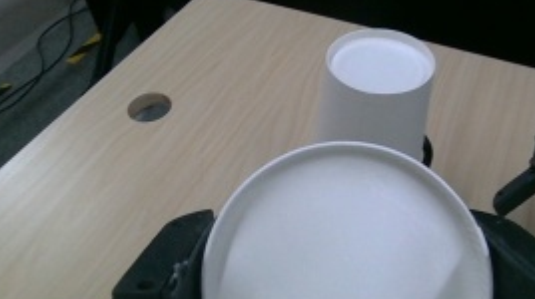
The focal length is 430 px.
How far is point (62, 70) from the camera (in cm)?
155.2
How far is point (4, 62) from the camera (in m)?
1.574
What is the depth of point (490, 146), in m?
0.448
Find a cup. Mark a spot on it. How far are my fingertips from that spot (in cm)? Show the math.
Where the fingertips would meet: pixel (332, 242), depth ~ 11.4 cm
Cup: pixel (378, 60), depth ~ 21.4 cm
Ahead = object depth - fingertip depth = 21.4 - 11.4 = 10.0 cm
Right of the fingertips ~ 3.1 cm
Down from the fingertips ~ -8.3 cm
Distance = sqrt(ahead**2 + right**2 + down**2) = sqrt(10.0**2 + 3.1**2 + (-8.3)**2) = 13.4 cm
